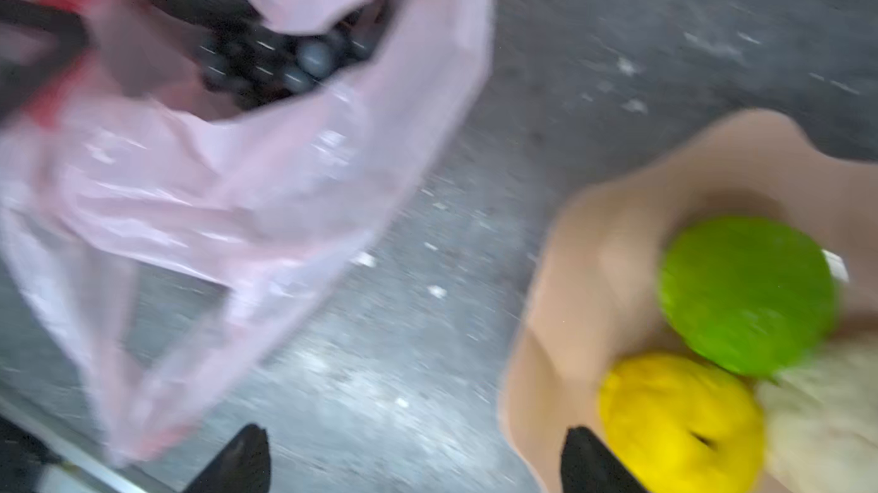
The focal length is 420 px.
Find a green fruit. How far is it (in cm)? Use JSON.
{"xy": [745, 276], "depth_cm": 20.7}
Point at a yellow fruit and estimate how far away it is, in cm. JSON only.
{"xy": [682, 421], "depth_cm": 20.1}
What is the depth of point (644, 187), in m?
0.23
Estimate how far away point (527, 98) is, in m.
0.28
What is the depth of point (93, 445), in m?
0.30
